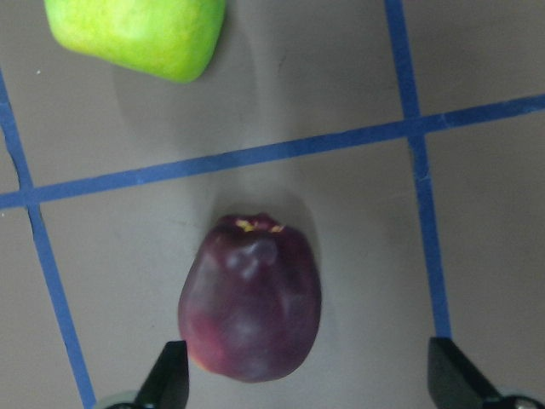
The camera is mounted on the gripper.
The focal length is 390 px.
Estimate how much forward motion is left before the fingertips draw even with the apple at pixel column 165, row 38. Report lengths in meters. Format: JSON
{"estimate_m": 0.030}
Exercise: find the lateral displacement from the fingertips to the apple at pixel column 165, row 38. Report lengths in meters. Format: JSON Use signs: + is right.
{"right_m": -0.061}
